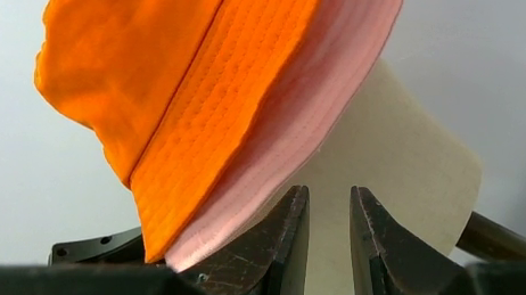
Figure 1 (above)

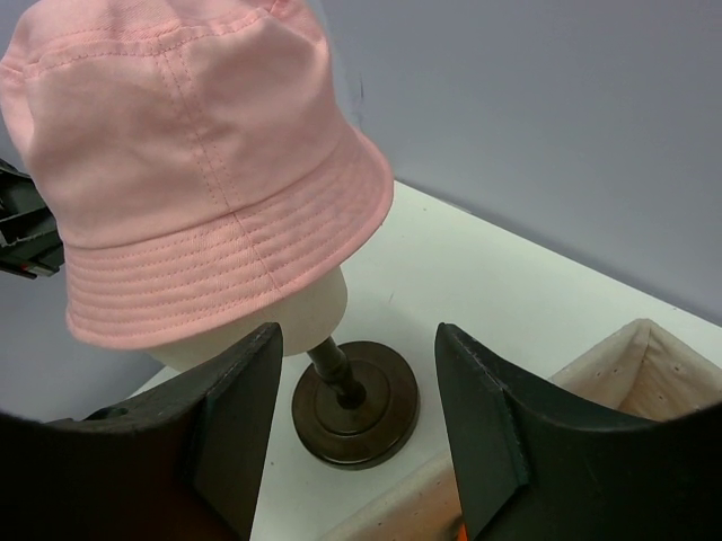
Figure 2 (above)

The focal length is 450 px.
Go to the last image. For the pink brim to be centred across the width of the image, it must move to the right.
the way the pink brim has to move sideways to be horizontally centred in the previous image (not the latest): left.
